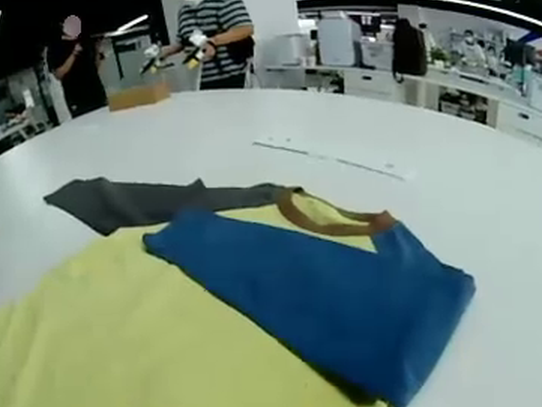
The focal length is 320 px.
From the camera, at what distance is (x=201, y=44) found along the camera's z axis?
1416 millimetres

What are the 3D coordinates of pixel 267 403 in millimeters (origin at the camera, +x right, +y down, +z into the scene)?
(2, 115, 159)

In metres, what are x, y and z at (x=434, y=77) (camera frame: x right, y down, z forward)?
(1.241, -0.990, 2.041)

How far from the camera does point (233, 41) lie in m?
1.529

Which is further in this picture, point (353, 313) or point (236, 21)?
point (236, 21)

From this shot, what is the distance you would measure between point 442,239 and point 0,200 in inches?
32.68

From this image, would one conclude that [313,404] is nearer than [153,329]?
Yes

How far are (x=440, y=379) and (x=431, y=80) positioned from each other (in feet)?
7.577

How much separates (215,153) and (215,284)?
0.346 meters

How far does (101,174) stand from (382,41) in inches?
88.51

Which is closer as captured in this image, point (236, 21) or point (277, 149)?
point (277, 149)

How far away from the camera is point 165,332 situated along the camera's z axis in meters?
0.209

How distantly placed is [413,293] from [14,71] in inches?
239.97

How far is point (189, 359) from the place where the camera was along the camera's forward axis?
0.189 m

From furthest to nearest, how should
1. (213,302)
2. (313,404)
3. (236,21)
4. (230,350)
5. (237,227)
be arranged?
(236,21) > (237,227) > (213,302) > (230,350) > (313,404)

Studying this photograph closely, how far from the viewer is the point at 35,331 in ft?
0.683

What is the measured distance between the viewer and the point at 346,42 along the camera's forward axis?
2.220m

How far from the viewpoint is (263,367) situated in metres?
0.182

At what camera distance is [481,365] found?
0.168 metres

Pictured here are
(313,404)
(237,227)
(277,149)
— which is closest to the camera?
(313,404)

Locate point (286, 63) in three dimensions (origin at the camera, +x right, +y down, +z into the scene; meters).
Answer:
(0.171, -1.243, 2.639)

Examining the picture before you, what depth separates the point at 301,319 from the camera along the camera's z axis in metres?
0.213

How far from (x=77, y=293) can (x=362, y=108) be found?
0.809 metres
